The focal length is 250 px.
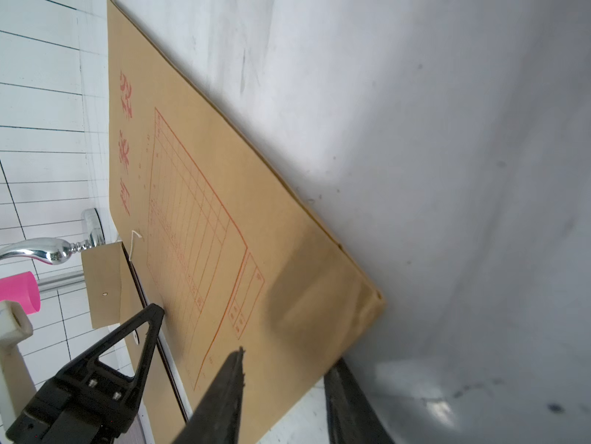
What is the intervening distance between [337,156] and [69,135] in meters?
0.640

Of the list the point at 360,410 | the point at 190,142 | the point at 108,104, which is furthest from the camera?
the point at 108,104

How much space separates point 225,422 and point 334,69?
0.320 ft

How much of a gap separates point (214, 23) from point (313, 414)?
0.568 ft

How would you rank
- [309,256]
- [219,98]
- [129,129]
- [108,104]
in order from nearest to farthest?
[309,256] < [219,98] < [129,129] < [108,104]

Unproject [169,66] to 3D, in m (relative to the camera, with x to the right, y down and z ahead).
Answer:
(-0.078, -0.090, 0.150)

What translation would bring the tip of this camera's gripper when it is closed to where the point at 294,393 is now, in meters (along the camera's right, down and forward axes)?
(0.003, 0.020, 0.015)

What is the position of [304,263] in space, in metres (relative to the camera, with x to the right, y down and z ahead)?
(0.003, 0.015, 0.096)

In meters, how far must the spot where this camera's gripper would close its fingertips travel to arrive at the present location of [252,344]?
0.042

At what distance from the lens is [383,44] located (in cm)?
6.5

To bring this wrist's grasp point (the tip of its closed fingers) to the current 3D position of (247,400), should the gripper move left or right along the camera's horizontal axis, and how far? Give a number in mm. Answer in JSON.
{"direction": "left", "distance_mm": 24}

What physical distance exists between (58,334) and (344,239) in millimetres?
996

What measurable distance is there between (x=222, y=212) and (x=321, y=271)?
6.8 centimetres

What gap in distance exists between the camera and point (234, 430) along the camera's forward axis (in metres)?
0.077

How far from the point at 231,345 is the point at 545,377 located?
0.138 m

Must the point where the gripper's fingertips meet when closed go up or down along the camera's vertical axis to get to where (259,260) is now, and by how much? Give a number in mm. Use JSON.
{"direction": "up", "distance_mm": 34}

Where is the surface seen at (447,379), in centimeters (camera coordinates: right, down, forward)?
(4.0, 3.9, 6.8)

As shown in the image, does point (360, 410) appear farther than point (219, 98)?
No

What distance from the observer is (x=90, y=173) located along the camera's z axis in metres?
0.490

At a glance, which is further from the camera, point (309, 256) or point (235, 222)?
point (235, 222)

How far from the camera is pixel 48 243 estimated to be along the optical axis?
477mm

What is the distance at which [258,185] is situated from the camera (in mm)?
108

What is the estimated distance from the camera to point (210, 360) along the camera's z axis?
0.176 m

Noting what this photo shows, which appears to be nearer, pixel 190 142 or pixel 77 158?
pixel 190 142

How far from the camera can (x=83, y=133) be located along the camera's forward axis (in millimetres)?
497

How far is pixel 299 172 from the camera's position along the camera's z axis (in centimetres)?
9.2

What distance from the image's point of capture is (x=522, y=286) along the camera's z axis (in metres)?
0.054
